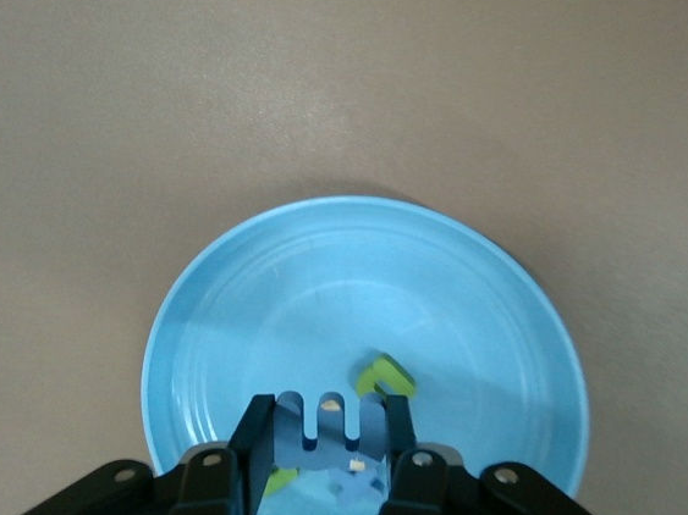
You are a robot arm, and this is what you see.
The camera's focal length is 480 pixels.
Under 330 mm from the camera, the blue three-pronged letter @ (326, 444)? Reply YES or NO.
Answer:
YES
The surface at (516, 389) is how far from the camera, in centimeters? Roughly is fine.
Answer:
The camera is 21 cm from the surface at (516, 389).
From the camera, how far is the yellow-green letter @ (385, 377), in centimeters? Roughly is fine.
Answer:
22 cm, roughly.
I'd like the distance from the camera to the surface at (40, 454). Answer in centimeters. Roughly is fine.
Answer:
Approximately 27 cm.
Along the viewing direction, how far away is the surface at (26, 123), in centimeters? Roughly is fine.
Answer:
It's roughly 24 cm from the lens.
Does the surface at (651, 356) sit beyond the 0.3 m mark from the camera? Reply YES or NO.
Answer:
NO
